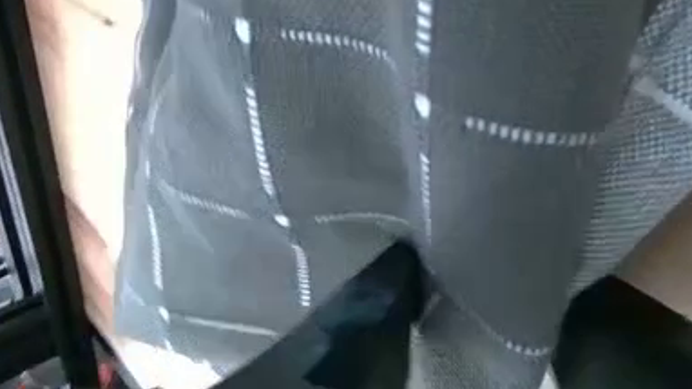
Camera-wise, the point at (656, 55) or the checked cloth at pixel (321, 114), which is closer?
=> The point at (656, 55)
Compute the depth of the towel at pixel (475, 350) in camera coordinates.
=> 0.086 meters
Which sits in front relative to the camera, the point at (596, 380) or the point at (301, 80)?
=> The point at (596, 380)
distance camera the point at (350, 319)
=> 0.072 meters
